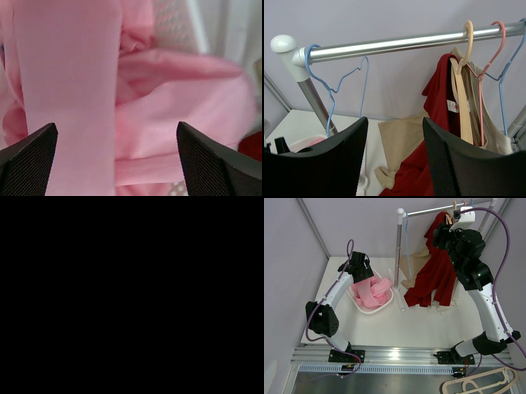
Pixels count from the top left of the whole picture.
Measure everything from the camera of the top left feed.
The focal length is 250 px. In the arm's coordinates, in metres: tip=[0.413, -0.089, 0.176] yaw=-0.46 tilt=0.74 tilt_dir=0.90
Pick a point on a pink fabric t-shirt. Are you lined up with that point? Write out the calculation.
Pink fabric t-shirt: pixel (71, 69)
Spot straight below the gripper: (99, 102)
Offset right in the image ≈ -0.024 m
Offset up in the image ≈ 0.030 m
Image right, in the arm's axes = (cos(yaw), sin(yaw)) = (cos(-0.46), sin(-0.46)) = (0.896, -0.444)
Image up, in the arm's axes = (-sin(yaw), cos(yaw)) = (0.444, 0.896)
Move = offset right × image right + offset up × image up = -0.024 × (0.896, -0.444) + 0.030 × (0.444, 0.896) = (-0.008, 0.038) m
New position = tip + move = (0.413, -0.089) + (-0.008, 0.038) = (0.405, -0.051) m
Distance to move = √((-0.008)² + 0.038²) = 0.039 m
Lined up (within 0.02 m)? 0.039 ≥ 0.02, so no
